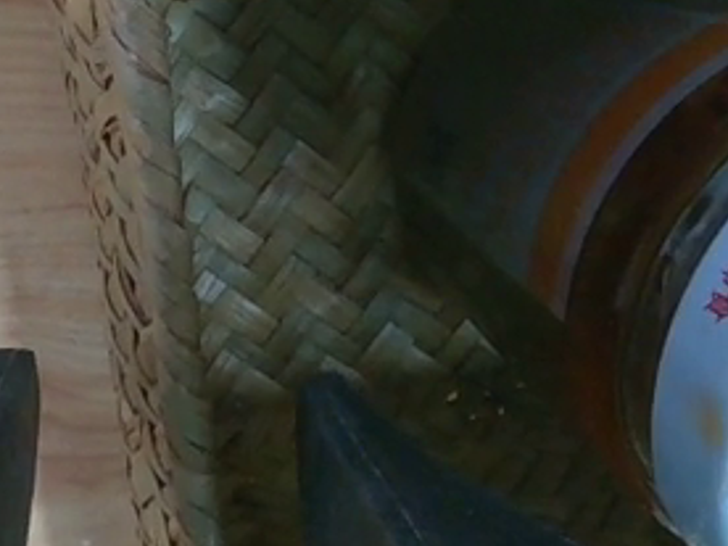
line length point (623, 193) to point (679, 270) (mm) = 14
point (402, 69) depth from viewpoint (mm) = 183
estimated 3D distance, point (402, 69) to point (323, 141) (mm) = 17
